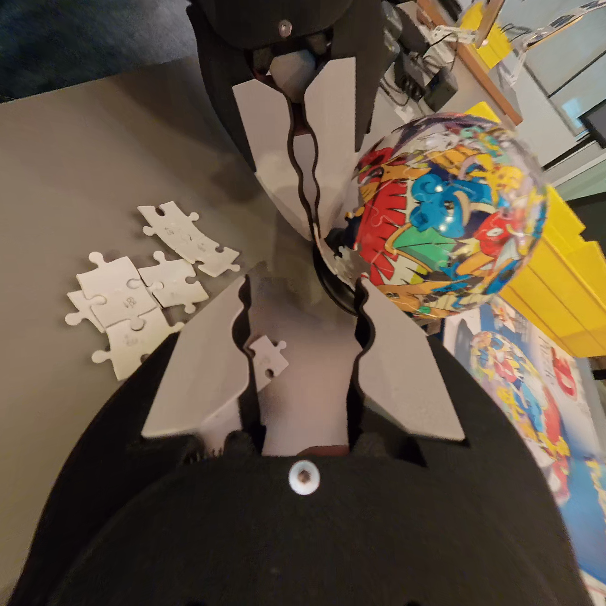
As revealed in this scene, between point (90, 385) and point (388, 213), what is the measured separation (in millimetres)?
162

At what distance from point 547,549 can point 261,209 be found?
0.21m

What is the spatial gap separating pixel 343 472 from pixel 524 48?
2.38 m

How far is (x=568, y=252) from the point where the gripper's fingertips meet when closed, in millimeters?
496

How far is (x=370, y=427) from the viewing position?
72 mm

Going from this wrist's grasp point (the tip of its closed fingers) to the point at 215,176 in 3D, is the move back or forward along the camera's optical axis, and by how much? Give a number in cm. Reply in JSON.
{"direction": "forward", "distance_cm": 4.0}

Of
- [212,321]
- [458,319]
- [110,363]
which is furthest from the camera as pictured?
[458,319]

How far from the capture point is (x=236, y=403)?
68 mm

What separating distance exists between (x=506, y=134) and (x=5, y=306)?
243 mm

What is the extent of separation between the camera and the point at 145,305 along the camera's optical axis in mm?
133

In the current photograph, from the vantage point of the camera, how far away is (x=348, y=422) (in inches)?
6.82

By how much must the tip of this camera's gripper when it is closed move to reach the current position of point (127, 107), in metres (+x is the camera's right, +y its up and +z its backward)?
(-0.121, 0.119, -0.022)

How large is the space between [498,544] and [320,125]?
0.551 feet

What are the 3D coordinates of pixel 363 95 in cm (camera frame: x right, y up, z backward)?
(3.1, 10.7, -13.1)

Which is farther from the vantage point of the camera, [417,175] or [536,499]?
[417,175]

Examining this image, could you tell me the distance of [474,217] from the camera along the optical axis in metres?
0.12

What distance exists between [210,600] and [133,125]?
23.4cm

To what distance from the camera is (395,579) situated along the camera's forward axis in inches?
1.51

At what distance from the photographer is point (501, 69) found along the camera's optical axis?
5.217ft

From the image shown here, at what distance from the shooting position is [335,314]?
0.671ft

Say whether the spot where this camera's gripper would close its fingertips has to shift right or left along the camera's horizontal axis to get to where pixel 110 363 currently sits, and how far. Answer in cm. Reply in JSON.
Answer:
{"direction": "left", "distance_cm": 9.1}

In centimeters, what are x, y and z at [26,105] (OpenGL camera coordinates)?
(-15.4, 11.0, -14.1)

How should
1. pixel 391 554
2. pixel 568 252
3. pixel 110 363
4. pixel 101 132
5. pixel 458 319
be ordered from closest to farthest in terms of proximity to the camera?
1. pixel 391 554
2. pixel 110 363
3. pixel 101 132
4. pixel 458 319
5. pixel 568 252

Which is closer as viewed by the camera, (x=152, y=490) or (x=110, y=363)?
(x=152, y=490)

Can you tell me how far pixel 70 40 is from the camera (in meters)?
0.21

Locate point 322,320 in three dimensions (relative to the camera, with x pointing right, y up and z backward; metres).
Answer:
(0.015, -0.014, -0.195)
